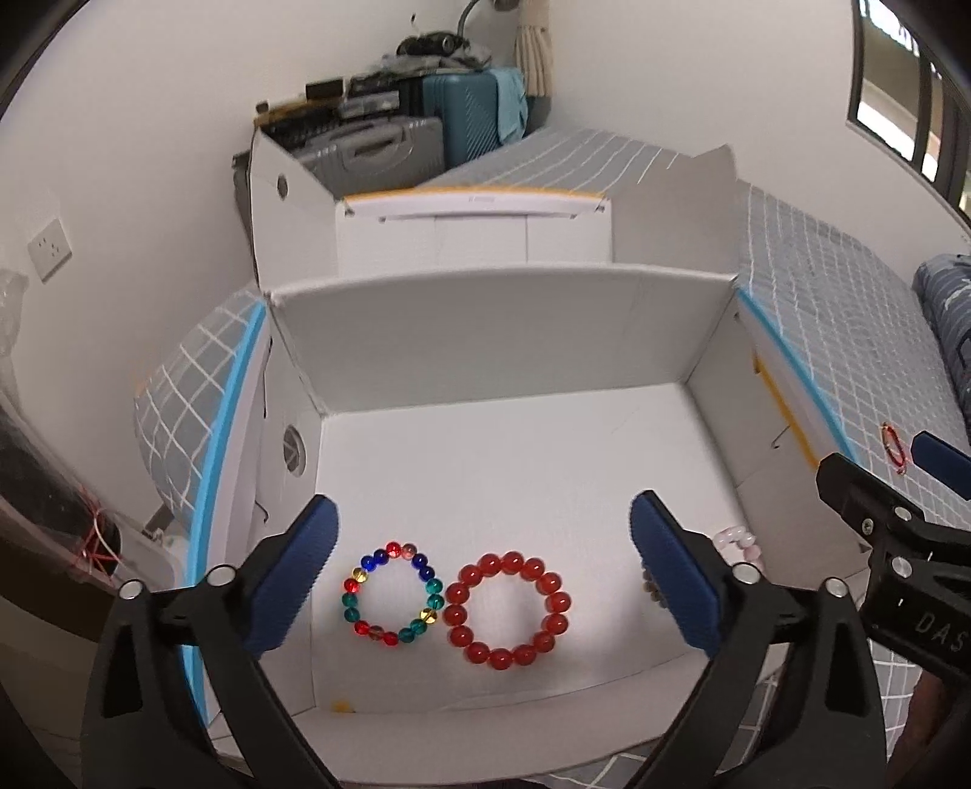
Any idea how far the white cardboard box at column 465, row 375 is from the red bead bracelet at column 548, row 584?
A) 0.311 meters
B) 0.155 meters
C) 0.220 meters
B
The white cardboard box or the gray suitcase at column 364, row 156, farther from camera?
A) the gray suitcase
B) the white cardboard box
A
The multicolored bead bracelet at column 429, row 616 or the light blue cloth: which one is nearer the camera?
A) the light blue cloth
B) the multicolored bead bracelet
B
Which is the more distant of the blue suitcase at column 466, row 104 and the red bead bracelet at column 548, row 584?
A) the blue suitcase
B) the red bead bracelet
A
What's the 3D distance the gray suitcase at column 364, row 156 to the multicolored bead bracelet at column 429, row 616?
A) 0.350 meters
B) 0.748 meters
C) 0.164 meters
B
